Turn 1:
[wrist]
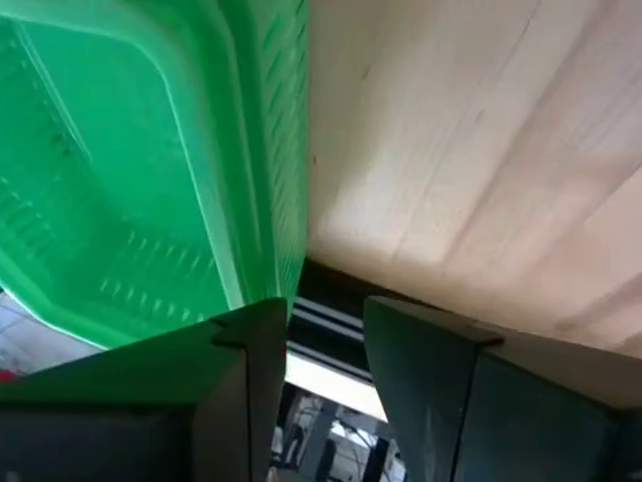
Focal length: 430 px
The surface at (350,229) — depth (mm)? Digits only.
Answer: 185
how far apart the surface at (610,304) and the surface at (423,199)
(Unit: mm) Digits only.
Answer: 79
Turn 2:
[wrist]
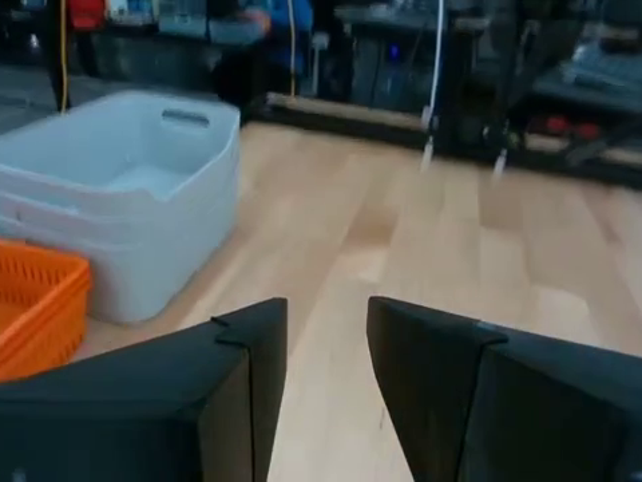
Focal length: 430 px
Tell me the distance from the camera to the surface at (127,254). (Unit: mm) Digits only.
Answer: 306
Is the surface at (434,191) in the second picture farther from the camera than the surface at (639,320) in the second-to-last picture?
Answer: Yes
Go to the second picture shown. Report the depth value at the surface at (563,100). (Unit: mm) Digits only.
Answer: 834
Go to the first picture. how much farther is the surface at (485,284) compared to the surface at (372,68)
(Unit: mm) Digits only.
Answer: 57
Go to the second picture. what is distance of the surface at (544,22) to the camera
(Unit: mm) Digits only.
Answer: 446
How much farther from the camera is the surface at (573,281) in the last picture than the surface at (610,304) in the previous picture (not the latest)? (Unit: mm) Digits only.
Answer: 306
